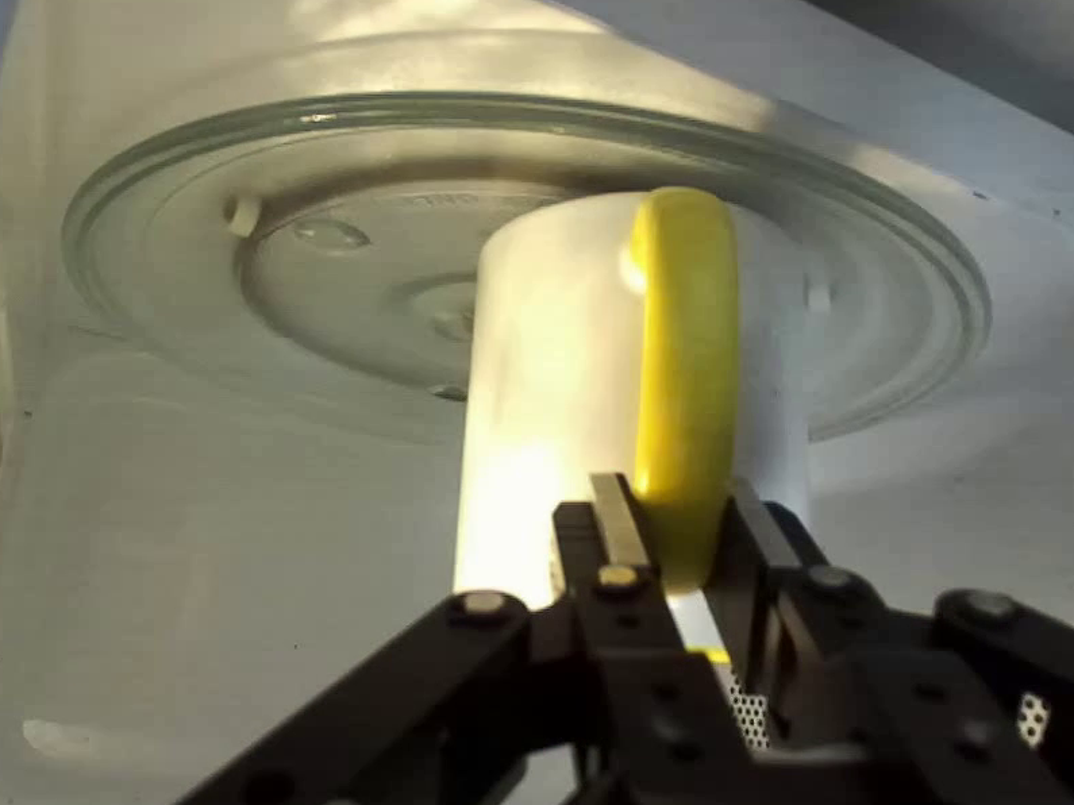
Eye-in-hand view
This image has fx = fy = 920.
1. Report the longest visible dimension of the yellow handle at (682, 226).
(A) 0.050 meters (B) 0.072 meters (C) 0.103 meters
B
